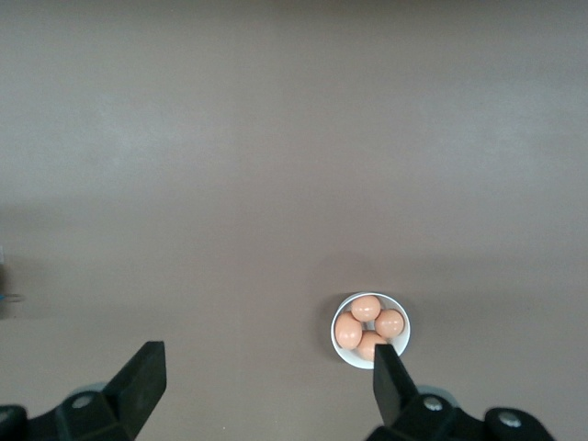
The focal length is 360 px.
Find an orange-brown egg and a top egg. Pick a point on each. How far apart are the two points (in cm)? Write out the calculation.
Orange-brown egg: pixel (366, 348), depth ~ 52.5 cm
Top egg: pixel (366, 307), depth ~ 52.5 cm
Offset in the image plane ~ 6.2 cm
Depth offset = 52.5 - 52.5 = 0.0 cm
Total distance = sqrt(offset in the image plane**2 + depth offset**2) = sqrt(6.2**2 + 0.0**2) = 6.2 cm
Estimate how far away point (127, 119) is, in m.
0.54
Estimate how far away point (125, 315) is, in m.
0.57
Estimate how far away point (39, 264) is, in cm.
56.6
